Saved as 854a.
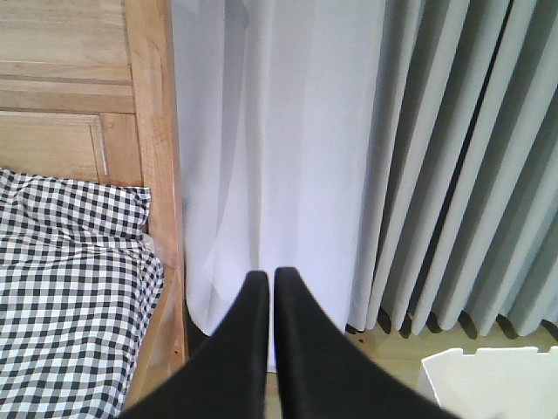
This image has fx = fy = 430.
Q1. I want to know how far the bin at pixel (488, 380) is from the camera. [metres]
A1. approximately 0.747 m

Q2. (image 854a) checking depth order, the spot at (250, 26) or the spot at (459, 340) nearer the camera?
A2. the spot at (250, 26)

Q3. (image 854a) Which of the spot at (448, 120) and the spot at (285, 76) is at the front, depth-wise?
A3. the spot at (285, 76)

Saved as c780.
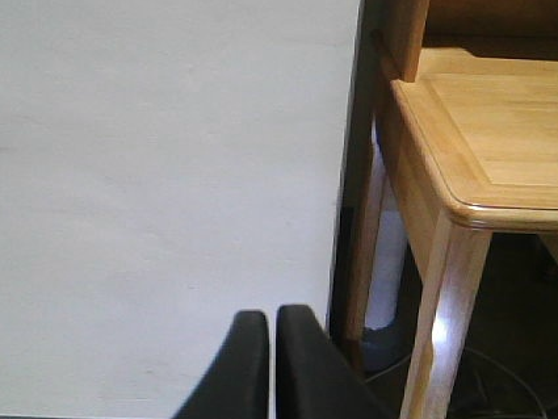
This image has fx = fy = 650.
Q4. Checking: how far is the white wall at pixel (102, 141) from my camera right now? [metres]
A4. approximately 0.843 m

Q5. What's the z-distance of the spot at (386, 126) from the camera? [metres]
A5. approximately 0.857 m

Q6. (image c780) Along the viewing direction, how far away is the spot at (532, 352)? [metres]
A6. approximately 1.482 m

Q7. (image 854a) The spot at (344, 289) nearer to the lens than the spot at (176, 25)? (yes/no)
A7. no

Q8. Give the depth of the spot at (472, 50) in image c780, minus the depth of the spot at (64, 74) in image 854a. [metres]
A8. 0.171 m

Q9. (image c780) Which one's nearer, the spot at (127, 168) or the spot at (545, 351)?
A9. the spot at (127, 168)

